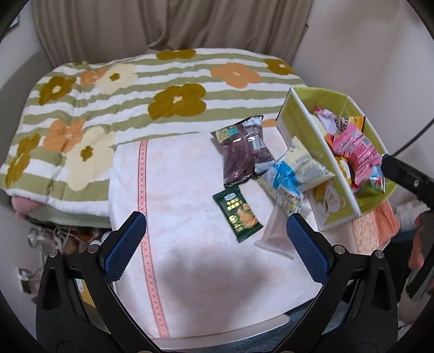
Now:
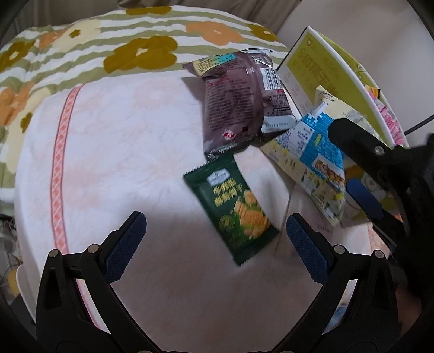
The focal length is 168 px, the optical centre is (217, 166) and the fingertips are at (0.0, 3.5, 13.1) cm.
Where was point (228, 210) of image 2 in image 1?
[234, 213]
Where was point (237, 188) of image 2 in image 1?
[239, 202]
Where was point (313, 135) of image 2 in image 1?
[276, 173]
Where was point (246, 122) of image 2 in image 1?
[244, 168]
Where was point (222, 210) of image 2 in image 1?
[231, 212]
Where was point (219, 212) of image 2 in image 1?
[229, 213]
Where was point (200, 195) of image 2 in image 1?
[220, 205]
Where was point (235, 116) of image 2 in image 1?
[238, 165]
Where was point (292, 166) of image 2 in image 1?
[271, 190]
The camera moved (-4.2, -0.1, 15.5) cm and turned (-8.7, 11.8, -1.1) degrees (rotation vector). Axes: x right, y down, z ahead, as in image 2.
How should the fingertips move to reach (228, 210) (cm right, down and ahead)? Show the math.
In image 1: (234, 213)
Lens distortion: small
With the camera's turn undone = (234, 213) rotated by (8.7, -11.8, 1.1) degrees = (199, 186)
Disparity in x = 199 - 228 = -29 px
Pixels from centre = 199 - 217 = -18 px
Depth = (focal length × move right - pixels from centre × move ahead) / disparity = (168 × (-4.2) - (-18) × 15.5) / (-29) = (-705.6 - (-279)) / (-29) = -426.6 / (-29) = 14.7 cm
Right of the camera ≈ 1.0 cm
Down from the camera ≈ 4.0 cm
Offset = (right, down, depth) - fingertips = (1.0, 4.0, 14.7) - (0.0, 3.5, 13.1) = (1.0, 0.5, 1.6) cm
Between the fingers? maybe
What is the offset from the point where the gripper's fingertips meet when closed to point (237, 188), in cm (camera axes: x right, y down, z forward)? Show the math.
In image 1: (239, 202)
Lens distortion: small
With the camera's turn undone = (239, 202) rotated by (8.7, -11.8, 1.1) degrees = (204, 176)
Disparity in x = 204 - 237 = -33 px
Pixels from centre = 204 - 217 = -13 px
Depth = (focal length × move right - pixels from centre × move ahead) / disparity = (168 × (-4.2) - (-13) × 15.5) / (-33) = (-705.6 - (-201.5)) / (-33) = -504.1 / (-33) = 15.3 cm
Right of the camera = (x - centre x) × depth / focal length = (237 - 217) × 15.3 / 168 = 1.8 cm
Down from the camera = (y - centre y) × depth / focal length = (188 - 166) × 15.3 / 168 = 2.0 cm
Offset = (right, down, depth) - fingertips = (1.8, 2.0, 15.3) - (0.0, 3.5, 13.1) = (1.8, -1.5, 2.2) cm
Between the fingers? no
